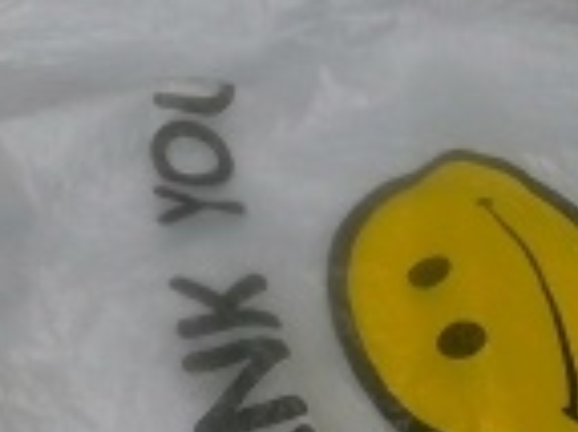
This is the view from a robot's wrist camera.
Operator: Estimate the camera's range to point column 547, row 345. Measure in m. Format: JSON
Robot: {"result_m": 0.240}
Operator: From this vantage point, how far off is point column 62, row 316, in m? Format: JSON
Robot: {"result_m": 0.232}
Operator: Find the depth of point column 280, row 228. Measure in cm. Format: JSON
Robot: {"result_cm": 26.4}
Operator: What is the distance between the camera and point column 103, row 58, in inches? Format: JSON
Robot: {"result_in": 12.7}
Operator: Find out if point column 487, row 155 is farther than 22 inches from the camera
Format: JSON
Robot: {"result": false}
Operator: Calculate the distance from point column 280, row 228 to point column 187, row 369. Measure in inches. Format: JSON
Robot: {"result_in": 2.3}
